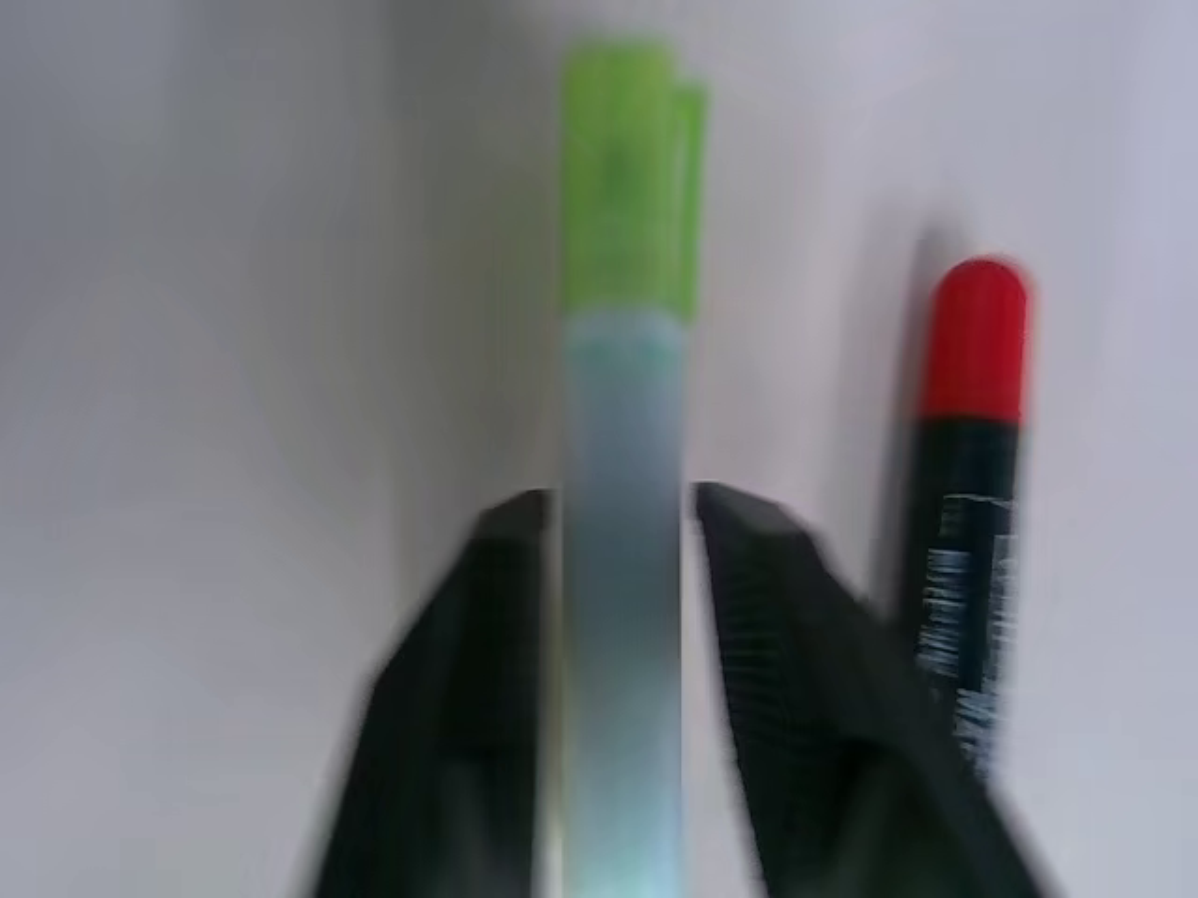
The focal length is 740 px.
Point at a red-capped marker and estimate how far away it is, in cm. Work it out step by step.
Position in the image: (974, 487)
Opposite edges: (905, 511), (1015, 520)
Apparent size = sqrt((1015 - 905)^2 + (520 - 511)^2) = 110 px
Actual size: about 1.7 cm
Distance = focal length * actual size / apparent size = 740 * 1.7 / 110 = 11.4 cm
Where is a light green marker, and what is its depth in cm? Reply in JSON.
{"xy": [629, 375], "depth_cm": 9.0}
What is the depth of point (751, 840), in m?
0.075
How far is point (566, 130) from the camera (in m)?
0.091
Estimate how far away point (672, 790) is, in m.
0.094
